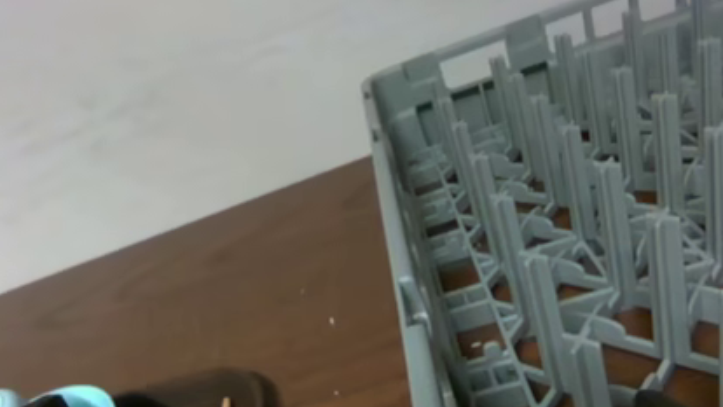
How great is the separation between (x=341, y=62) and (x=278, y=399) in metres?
0.35

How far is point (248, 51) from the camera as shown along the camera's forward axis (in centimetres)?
55.7

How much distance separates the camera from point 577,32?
0.51 meters

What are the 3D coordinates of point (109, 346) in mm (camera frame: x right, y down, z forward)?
(-213, 121, 463)

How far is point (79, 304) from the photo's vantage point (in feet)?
1.80

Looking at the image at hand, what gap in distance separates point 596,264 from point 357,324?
0.512ft

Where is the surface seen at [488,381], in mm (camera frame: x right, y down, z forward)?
(65, 92, 291)

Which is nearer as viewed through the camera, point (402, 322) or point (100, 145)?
point (402, 322)

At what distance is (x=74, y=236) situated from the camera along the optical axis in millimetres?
620

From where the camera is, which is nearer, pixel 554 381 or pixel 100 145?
pixel 554 381

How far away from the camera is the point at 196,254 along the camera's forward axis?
0.56m

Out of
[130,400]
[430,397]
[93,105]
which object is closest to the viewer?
[430,397]

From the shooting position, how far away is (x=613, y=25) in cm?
51.5

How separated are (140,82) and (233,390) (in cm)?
34.0

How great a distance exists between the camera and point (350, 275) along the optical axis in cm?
43.8

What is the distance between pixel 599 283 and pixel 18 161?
0.56 m

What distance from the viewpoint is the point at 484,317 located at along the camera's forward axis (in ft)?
1.09

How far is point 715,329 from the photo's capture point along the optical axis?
283 millimetres

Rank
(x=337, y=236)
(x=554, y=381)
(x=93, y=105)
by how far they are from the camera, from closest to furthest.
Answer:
(x=554, y=381) < (x=337, y=236) < (x=93, y=105)

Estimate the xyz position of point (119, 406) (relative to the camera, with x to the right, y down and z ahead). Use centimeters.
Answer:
(-17.1, 14.3, 38.4)

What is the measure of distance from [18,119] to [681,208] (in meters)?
0.59

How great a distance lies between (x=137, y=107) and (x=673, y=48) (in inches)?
19.02

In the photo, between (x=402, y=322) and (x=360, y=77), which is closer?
(x=402, y=322)
